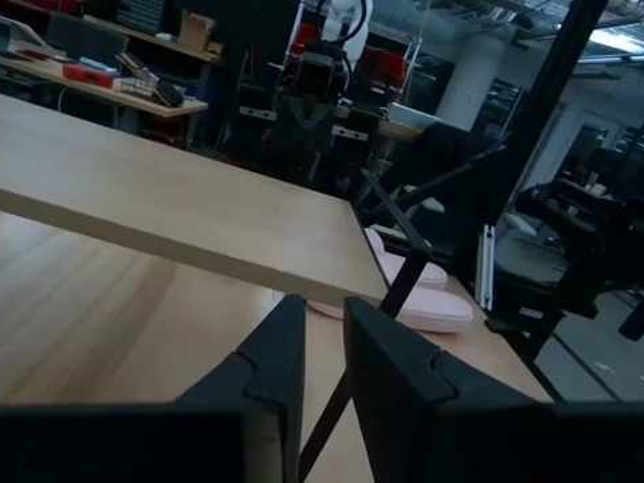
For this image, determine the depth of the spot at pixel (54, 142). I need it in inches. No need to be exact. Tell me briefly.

Seen from the camera, the spot at pixel (54, 142) lies at a depth of 12 in.

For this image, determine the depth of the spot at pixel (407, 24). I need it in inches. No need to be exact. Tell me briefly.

Seen from the camera, the spot at pixel (407, 24) lies at a depth of 162 in.

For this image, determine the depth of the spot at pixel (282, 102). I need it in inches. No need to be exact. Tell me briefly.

Seen from the camera, the spot at pixel (282, 102) lies at a depth of 21 in.

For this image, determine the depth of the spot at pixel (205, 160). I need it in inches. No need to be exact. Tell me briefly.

Seen from the camera, the spot at pixel (205, 160) lies at a depth of 15 in.

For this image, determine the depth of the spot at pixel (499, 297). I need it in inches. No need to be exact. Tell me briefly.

Seen from the camera, the spot at pixel (499, 297) lies at a depth of 34 in.

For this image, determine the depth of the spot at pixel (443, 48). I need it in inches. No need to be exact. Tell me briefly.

Seen from the camera, the spot at pixel (443, 48) lies at a depth of 161 in.

